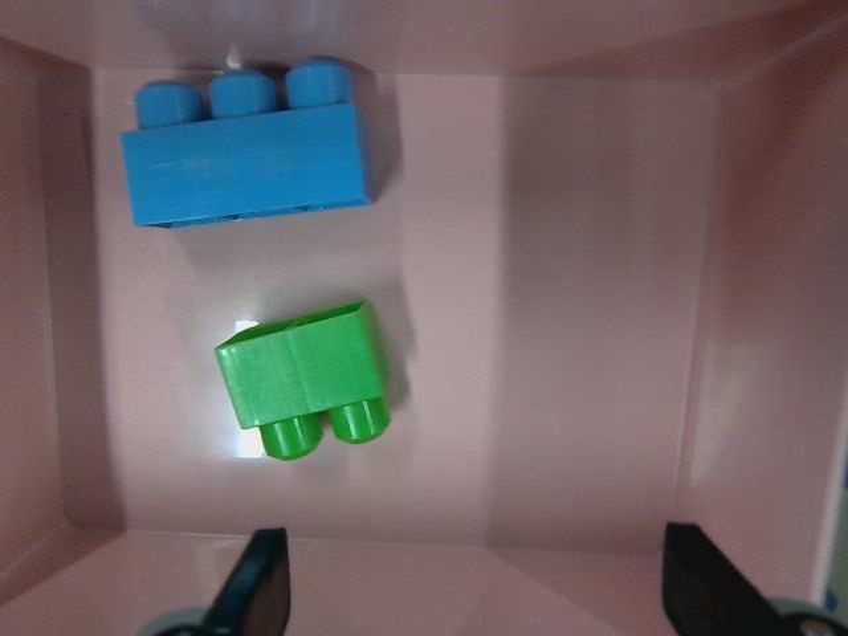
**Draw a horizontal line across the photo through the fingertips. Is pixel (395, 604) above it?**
no

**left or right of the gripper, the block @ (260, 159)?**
left

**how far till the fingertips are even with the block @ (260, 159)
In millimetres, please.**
98

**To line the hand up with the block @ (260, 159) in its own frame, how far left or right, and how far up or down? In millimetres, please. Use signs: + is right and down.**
(-78, -111)

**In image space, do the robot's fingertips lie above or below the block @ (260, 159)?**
below

